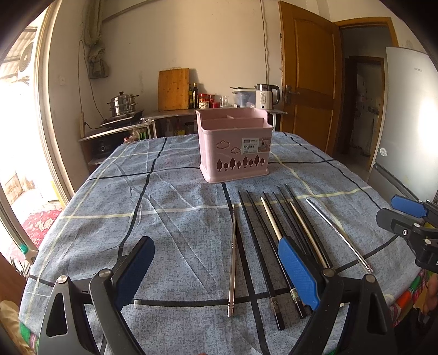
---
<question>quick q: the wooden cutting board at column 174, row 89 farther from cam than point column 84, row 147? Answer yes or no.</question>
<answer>Yes</answer>
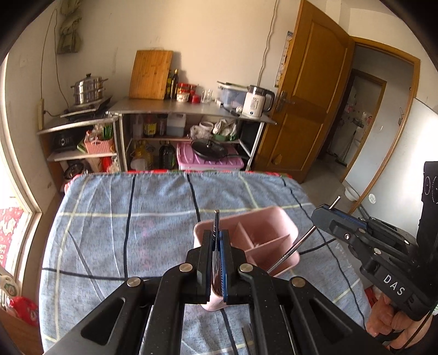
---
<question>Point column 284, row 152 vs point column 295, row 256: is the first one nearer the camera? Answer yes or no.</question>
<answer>No</answer>
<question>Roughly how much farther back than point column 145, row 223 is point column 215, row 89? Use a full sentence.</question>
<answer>Along the optical axis, point column 215, row 89 lies beyond point column 145, row 223 by 968 mm.</answer>
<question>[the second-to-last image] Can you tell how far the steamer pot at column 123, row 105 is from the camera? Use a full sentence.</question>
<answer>The steamer pot at column 123, row 105 appears at a camera distance of 1171 mm.</answer>
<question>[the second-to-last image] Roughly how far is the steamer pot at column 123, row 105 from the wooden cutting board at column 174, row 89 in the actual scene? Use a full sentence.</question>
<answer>Measured in 3D, the distance from the steamer pot at column 123, row 105 to the wooden cutting board at column 174, row 89 is 522 mm.</answer>
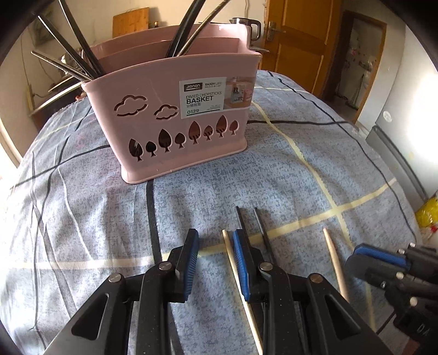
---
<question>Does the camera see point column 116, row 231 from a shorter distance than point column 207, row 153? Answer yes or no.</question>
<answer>Yes</answer>
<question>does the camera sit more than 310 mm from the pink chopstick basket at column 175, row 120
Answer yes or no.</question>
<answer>No</answer>
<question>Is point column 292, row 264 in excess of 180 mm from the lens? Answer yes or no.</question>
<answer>No</answer>
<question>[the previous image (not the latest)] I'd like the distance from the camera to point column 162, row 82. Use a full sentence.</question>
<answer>The distance between the lens and point column 162, row 82 is 1102 mm.</answer>
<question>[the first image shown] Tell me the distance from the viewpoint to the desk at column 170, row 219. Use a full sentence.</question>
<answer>By my estimate, the desk at column 170, row 219 is 255 mm from the camera.</answer>
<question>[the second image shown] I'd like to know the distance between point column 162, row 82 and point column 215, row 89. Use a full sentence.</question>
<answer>The estimated distance from point column 215, row 89 to point column 162, row 82 is 479 mm.</answer>
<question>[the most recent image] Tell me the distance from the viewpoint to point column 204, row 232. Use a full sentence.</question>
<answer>The camera is separated from point column 204, row 232 by 129 mm.</answer>
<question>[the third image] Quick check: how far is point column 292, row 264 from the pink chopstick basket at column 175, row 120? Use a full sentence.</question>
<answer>As the crow flies, point column 292, row 264 to the pink chopstick basket at column 175, row 120 is 151 mm.</answer>
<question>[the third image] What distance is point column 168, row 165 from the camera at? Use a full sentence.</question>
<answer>Relative to the camera, point column 168, row 165 sits at a depth of 163 mm.</answer>
